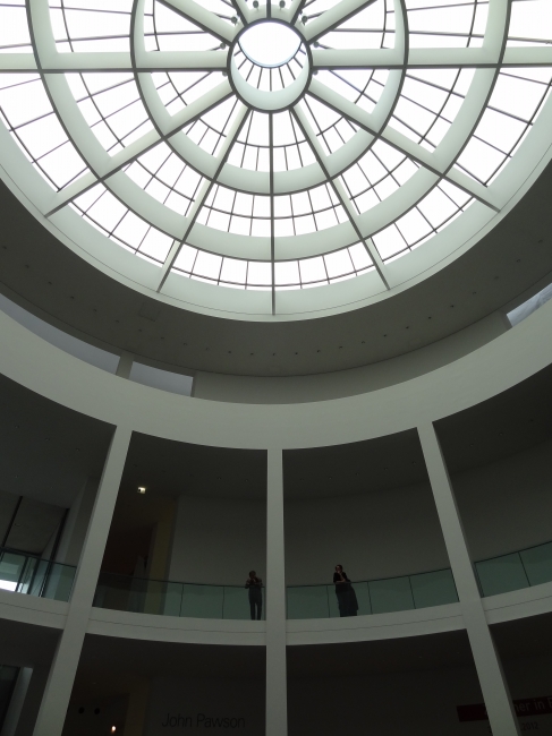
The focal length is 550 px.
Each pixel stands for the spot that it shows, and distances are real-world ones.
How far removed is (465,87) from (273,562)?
16392 mm

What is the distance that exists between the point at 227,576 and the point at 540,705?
36.7ft

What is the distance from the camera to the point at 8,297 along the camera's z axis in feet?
69.9

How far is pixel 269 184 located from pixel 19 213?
28.8 feet

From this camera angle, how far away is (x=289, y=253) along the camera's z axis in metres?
22.7

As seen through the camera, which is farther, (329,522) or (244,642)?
(329,522)

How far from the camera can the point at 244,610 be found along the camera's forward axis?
52.0ft

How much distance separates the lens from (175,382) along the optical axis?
24609mm

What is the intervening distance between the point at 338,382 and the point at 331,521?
6.20 meters

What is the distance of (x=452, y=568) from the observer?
1470 cm

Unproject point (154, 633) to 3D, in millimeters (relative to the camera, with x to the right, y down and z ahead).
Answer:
(-3307, 7248, 14945)

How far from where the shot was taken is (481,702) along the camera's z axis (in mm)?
16953

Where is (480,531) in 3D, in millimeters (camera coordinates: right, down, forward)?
(7492, 6014, 20125)

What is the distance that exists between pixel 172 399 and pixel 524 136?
15.1 metres

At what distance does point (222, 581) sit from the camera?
69.6ft

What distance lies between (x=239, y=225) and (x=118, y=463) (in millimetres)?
11087

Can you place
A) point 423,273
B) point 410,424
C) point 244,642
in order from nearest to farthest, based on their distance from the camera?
point 244,642 → point 410,424 → point 423,273

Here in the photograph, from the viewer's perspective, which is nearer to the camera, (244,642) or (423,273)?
(244,642)

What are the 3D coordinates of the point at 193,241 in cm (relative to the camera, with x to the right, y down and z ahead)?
(-331, -506, 2192)

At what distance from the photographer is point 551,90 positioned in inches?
690

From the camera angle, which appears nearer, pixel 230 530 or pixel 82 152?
pixel 82 152

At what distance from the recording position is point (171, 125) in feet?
58.6

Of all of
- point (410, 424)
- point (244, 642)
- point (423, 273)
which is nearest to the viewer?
point (244, 642)
